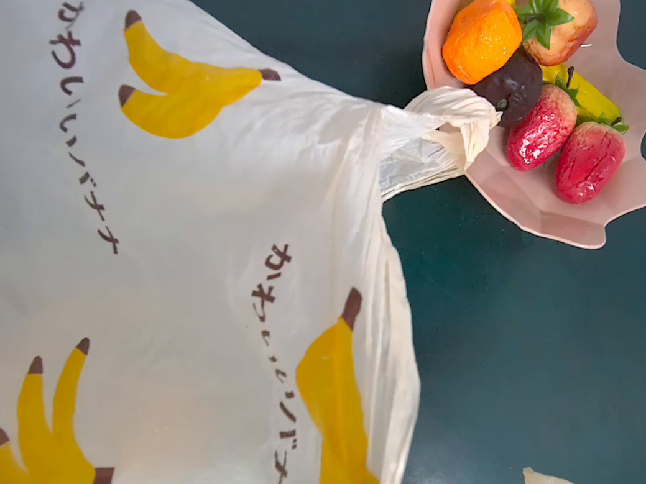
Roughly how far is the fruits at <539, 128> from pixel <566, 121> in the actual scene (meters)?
~0.026 m
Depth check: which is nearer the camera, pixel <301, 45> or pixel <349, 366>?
pixel <349, 366>
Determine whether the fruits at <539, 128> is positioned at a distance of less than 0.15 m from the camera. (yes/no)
no
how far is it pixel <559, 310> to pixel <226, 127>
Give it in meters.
~0.353 m
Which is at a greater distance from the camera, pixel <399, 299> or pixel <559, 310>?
pixel <559, 310>
